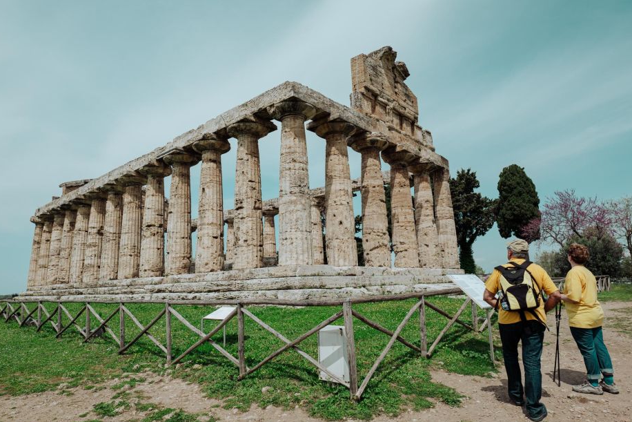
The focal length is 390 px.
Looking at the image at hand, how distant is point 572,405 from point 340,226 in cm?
1097

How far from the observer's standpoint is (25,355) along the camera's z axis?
9.79m

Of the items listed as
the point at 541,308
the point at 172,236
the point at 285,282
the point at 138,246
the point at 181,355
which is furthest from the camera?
the point at 138,246

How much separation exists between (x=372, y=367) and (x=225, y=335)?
439cm

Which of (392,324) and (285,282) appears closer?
(392,324)

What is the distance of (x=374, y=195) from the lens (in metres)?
17.9

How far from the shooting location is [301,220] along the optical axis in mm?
14347

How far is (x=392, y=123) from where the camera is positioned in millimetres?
19784

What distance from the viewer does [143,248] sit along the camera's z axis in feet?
68.9

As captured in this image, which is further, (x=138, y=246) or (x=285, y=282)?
(x=138, y=246)

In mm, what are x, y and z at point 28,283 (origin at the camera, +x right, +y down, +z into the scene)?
(-23791, 5987, 31995)

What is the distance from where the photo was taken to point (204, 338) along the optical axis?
279 inches

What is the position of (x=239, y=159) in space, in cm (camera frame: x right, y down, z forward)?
(-331, -225, 1675)

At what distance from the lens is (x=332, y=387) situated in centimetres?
562

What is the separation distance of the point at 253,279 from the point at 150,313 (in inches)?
162

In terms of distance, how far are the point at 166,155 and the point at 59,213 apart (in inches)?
635

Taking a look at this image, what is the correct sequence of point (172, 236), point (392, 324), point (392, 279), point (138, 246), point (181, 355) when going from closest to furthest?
point (181, 355) < point (392, 324) < point (392, 279) < point (172, 236) < point (138, 246)

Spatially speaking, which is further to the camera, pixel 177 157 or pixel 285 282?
pixel 177 157

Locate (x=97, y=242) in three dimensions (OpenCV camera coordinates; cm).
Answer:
(-1459, 211, 2580)

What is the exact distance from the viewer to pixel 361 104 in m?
18.0

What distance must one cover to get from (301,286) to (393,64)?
14.2 meters

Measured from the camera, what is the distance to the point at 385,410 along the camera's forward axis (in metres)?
5.01

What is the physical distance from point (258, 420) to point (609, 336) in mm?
8501
